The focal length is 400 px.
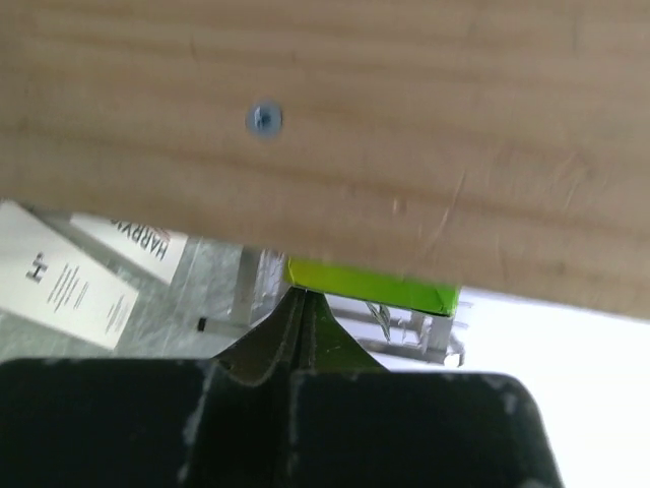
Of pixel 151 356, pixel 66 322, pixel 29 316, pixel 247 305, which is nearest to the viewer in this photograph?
pixel 29 316

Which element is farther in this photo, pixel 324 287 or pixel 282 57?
pixel 324 287

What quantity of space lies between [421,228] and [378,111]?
3.1cm

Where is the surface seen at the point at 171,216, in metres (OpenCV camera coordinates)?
(-0.041, -0.008, 0.106)

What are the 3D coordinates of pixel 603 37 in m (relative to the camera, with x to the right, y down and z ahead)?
(0.069, -0.052, 0.097)

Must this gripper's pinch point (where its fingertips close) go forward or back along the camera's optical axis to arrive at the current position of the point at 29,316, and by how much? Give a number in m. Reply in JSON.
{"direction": "forward", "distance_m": 0.105}

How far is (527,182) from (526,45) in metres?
0.04

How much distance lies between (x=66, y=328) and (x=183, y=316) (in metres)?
0.26

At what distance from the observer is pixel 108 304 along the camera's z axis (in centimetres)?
32.8

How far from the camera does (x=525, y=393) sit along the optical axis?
0.03 metres

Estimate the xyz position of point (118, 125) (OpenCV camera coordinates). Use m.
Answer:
(-0.055, -0.032, 0.106)

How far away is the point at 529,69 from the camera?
0.319 feet

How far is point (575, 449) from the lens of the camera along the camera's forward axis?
900 mm

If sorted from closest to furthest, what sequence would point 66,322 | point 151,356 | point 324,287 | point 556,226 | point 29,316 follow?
point 556,226, point 324,287, point 29,316, point 66,322, point 151,356

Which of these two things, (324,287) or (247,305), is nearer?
(324,287)

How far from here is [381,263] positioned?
0.10 metres

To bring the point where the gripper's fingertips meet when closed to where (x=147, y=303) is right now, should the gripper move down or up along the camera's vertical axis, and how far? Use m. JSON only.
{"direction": "down", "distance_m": 0.047}

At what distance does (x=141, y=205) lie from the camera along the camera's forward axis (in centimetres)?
10.7

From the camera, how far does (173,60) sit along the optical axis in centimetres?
10.4

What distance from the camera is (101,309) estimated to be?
321 millimetres

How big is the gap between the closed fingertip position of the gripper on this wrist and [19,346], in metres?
0.27

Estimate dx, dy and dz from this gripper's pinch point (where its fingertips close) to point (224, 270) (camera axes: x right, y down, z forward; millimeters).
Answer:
(-161, 23, 523)

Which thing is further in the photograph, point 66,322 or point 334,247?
point 66,322

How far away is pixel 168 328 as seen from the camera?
0.51 meters

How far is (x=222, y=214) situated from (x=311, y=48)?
0.05m

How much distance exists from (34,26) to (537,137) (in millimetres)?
139

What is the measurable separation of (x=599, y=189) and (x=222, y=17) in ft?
0.34
